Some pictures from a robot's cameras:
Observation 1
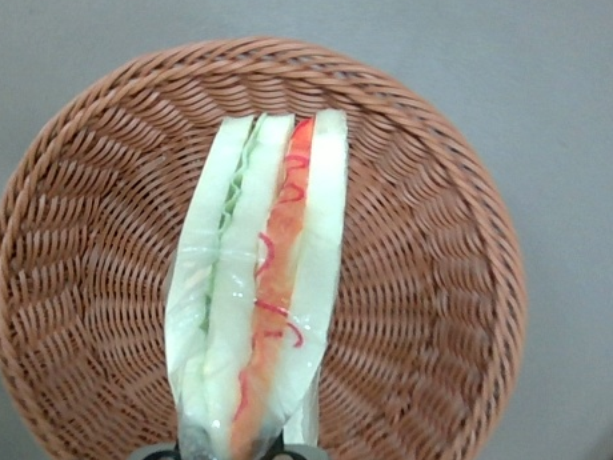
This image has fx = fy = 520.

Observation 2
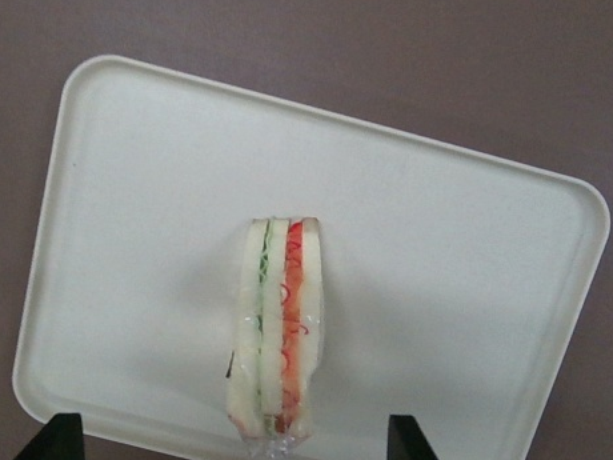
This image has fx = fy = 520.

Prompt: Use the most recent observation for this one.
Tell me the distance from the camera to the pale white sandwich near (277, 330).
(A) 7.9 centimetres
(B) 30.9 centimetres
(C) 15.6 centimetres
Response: (B) 30.9 centimetres

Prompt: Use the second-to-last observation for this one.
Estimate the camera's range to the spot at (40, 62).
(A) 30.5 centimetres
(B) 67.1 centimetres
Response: (A) 30.5 centimetres

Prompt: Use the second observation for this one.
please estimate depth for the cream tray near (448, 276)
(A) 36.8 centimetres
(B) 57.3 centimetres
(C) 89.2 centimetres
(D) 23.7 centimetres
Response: (A) 36.8 centimetres

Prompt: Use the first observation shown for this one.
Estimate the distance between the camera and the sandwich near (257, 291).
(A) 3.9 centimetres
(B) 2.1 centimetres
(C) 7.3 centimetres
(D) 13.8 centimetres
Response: (D) 13.8 centimetres

